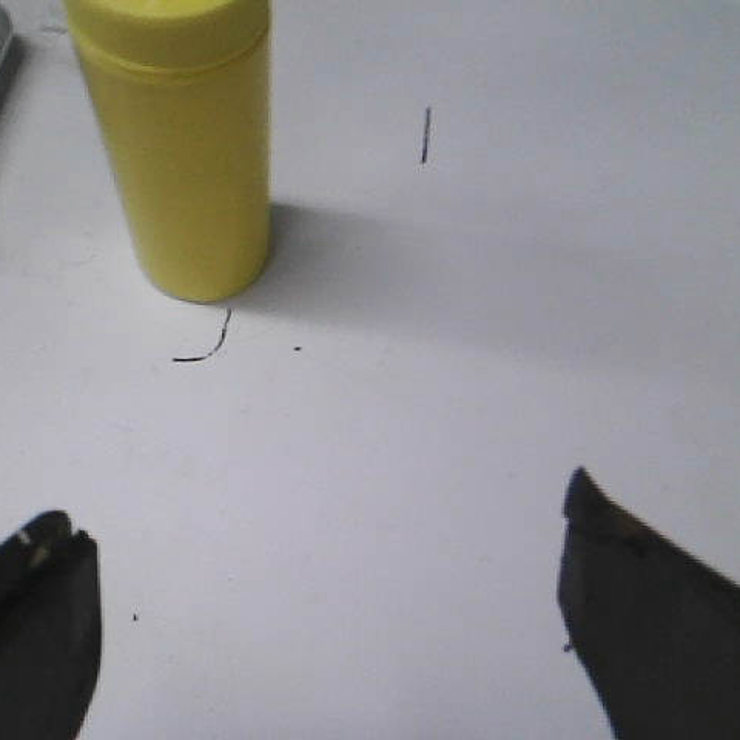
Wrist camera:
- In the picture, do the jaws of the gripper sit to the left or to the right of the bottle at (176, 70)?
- Right.
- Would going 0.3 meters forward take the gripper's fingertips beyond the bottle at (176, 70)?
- Yes.
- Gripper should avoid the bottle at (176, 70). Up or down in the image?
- Down.
